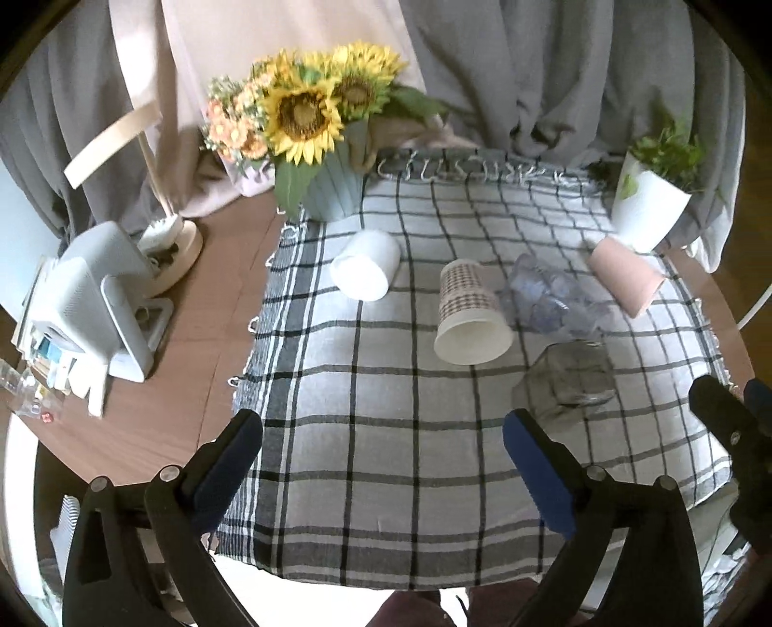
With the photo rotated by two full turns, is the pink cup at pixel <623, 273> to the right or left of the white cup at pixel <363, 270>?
Right
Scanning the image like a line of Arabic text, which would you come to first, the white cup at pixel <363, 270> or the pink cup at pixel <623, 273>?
The pink cup
